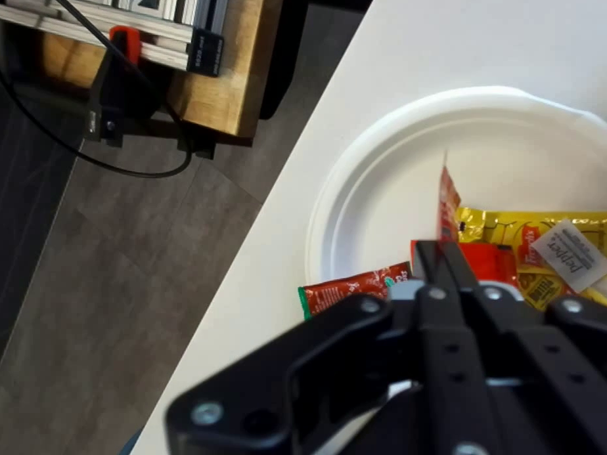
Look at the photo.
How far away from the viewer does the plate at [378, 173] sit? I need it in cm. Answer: 31cm
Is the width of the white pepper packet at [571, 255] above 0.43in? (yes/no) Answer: yes
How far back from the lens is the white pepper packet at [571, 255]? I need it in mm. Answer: 272mm
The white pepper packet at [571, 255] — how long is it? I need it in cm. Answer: 4cm
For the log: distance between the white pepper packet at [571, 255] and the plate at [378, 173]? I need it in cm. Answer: 12cm
